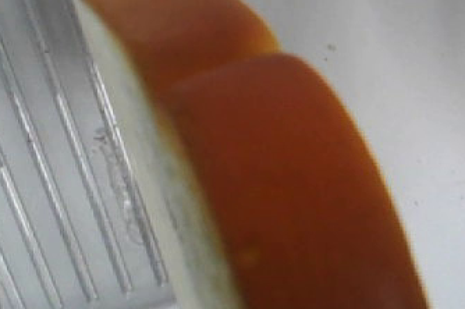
finger alignment to the bread at (286,267) ... Right by 0.001 m, up by 0.035 m.
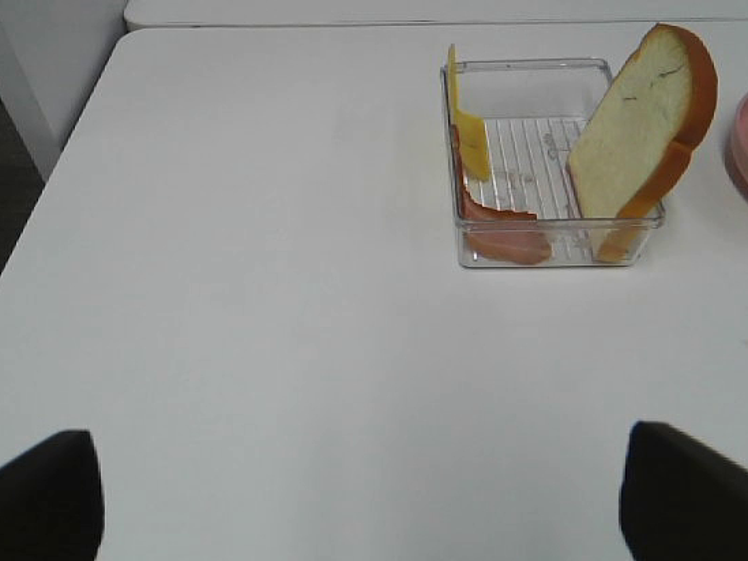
finger alignment to the upright bread slice at (636,131) ... Right by 0.183 m, up by 0.017 m.
